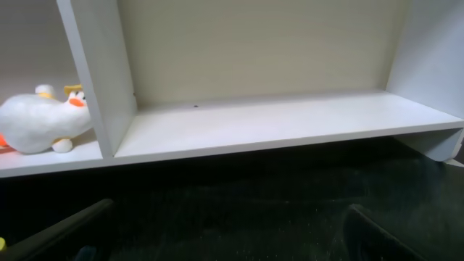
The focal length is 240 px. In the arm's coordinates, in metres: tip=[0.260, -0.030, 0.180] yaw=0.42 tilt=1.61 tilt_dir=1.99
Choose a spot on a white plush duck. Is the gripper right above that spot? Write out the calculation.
White plush duck: pixel (40, 124)
Going straight down, the gripper lands: below the image
Offset right in the image: about -0.237 m
Offset up in the image: about 0.178 m
Image right, in the arm's axes = (cos(yaw), sin(yaw)) = (cos(0.42), sin(0.42)) = (0.913, 0.408)
Image up, in the arm's axes = (-sin(yaw), cos(yaw)) = (-0.408, 0.913)
Move = offset right * image right + offset up * image up = -0.237 * (0.913, 0.408) + 0.178 * (-0.408, 0.913) = (-0.289, 0.066) m
Target = tip + move = (0.260, -0.030) + (-0.289, 0.066) = (-0.029, 0.036) m
Length of the move = sqrt((-0.289)^2 + 0.066^2) = 0.296 m
Lined up (within 0.02 m)? 0.296 >= 0.02, so no
